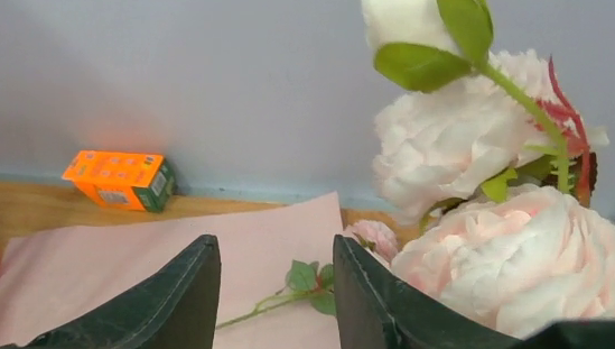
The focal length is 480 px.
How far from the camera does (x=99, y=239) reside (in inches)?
29.49

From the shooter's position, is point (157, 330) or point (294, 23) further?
point (294, 23)

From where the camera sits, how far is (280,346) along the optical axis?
1.980ft

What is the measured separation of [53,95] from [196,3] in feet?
1.033

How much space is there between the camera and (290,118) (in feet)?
2.272

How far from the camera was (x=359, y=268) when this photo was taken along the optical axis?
0.364 ft

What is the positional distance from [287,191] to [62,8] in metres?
0.420

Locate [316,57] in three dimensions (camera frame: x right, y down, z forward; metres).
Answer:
(0.011, -0.148, 0.618)

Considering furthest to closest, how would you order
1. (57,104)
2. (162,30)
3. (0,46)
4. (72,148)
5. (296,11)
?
(72,148)
(57,104)
(0,46)
(162,30)
(296,11)

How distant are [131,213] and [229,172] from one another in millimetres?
178

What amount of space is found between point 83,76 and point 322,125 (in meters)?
0.364

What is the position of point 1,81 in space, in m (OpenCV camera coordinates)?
(-0.485, -0.148, 0.735)

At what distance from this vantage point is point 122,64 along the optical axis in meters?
0.675

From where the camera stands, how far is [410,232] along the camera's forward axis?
2.360 feet

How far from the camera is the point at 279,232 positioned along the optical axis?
732 mm

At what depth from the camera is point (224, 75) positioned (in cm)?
66.1

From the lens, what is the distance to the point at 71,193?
32.71 inches

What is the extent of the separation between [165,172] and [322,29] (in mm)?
358

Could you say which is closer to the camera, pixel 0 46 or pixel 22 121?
pixel 0 46

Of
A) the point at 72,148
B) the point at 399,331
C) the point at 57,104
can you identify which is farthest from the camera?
the point at 72,148

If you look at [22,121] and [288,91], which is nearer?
[288,91]

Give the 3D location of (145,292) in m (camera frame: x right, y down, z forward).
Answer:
(-0.033, 0.024, 0.095)

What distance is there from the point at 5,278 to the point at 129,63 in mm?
372
